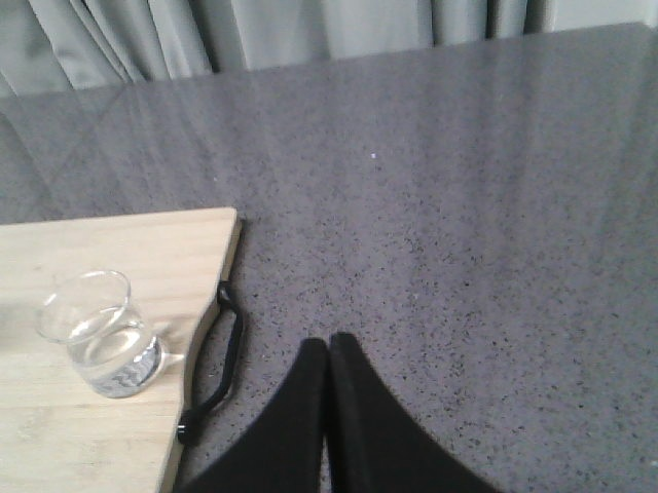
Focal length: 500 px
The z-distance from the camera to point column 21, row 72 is 68.9 cm.
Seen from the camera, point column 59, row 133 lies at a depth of 60.3 cm.
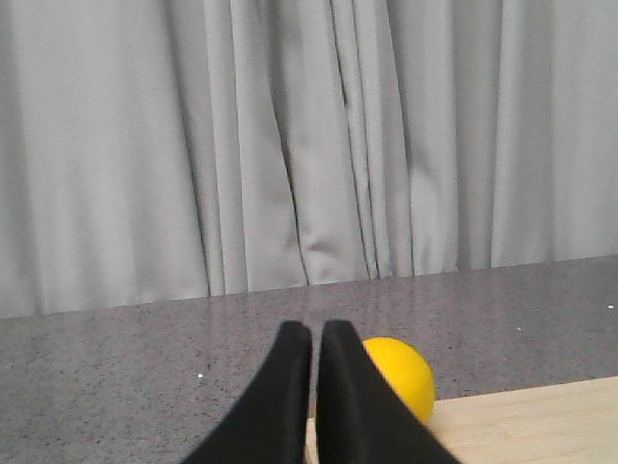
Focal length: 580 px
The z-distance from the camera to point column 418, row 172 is 75.8 cm.
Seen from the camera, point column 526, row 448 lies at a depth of 38.0 cm.
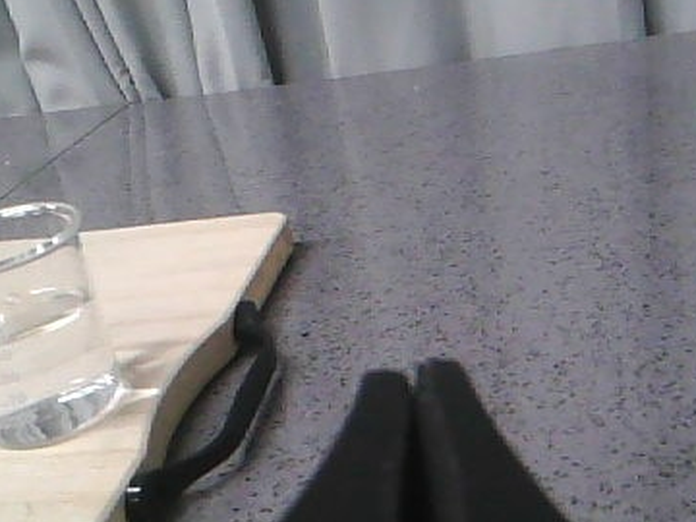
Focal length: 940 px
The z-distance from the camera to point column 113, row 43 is 76.7 cm.
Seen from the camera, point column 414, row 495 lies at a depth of 9.3 cm.
